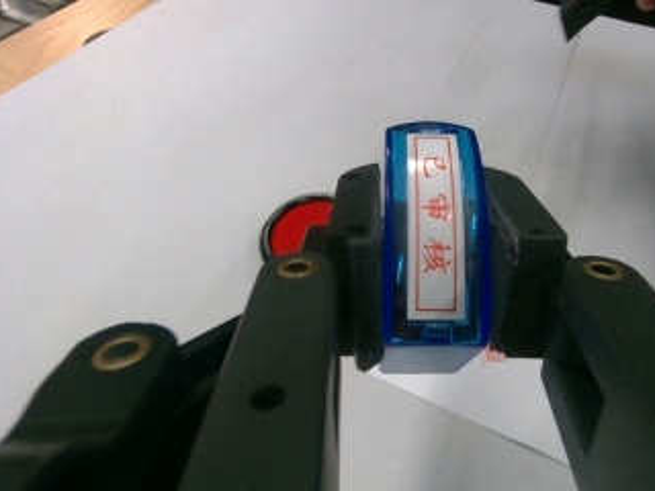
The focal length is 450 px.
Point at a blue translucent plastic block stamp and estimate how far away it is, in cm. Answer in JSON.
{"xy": [434, 207], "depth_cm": 9.7}
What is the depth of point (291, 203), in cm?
27.2
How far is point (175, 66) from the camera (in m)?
0.371
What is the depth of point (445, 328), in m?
0.095
